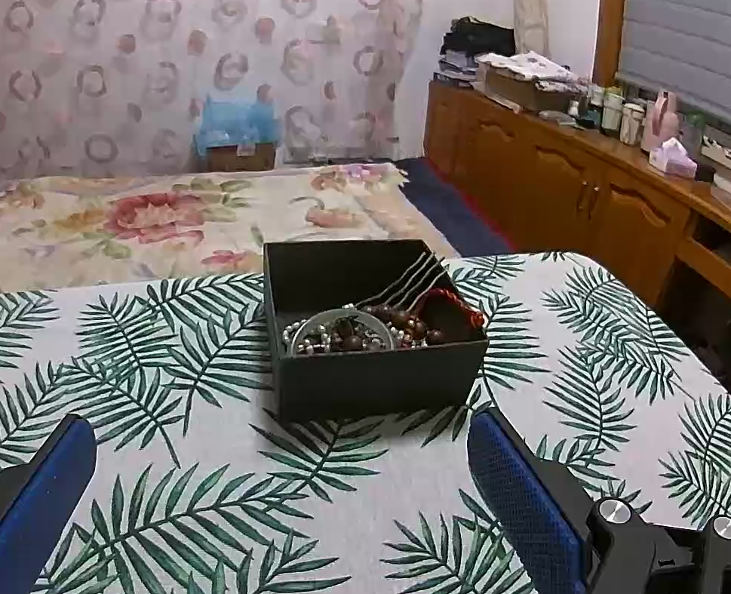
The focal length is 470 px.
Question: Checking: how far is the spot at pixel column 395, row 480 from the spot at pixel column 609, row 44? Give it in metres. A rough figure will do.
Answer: Around 2.08 m, point to point.

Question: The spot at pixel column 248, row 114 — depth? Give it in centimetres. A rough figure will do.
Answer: 192 cm from the camera.

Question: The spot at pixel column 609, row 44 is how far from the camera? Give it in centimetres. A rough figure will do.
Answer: Estimated at 159 cm.

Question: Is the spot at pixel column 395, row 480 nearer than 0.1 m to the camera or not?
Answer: No

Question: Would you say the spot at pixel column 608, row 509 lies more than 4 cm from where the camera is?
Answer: Yes

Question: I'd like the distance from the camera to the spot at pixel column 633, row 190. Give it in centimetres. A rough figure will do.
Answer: The depth is 126 cm.

